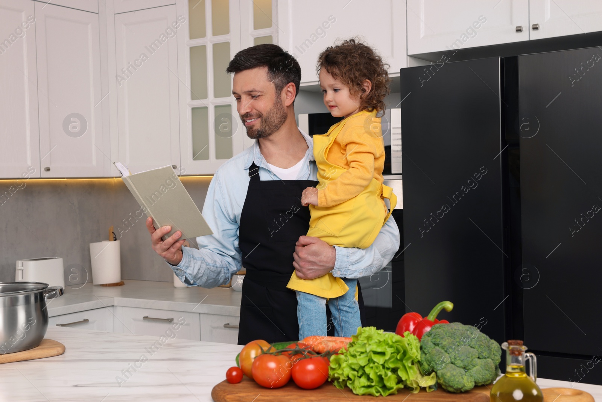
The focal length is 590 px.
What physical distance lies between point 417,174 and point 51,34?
1949mm

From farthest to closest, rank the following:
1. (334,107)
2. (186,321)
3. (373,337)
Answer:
(186,321), (334,107), (373,337)

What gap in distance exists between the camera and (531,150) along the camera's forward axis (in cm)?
186

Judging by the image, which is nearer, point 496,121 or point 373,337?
point 373,337

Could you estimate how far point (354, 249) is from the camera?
162 centimetres

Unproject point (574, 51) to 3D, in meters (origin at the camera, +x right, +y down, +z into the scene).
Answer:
(0.84, -0.46, 1.80)

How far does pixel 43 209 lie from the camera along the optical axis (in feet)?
10.5

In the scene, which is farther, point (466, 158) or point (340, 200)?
point (466, 158)

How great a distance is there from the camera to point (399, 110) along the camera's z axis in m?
2.18

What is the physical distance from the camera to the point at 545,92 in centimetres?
185

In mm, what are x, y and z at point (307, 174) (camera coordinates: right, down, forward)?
(20, -80, 1746)

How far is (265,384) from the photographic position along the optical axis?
3.30 ft

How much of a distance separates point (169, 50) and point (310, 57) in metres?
0.89

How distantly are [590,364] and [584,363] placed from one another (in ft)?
0.05

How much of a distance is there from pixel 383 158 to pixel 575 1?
34.7 inches

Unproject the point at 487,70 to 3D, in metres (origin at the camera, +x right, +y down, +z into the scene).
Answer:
(0.61, -0.43, 1.93)

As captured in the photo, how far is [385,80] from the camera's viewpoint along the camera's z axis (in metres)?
1.69

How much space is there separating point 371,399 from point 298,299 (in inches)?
26.2

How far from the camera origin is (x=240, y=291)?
2896 millimetres

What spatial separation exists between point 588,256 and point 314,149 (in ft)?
2.97

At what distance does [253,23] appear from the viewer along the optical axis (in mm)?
2727

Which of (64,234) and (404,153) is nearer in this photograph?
(404,153)

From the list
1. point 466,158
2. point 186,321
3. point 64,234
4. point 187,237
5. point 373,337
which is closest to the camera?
point 373,337
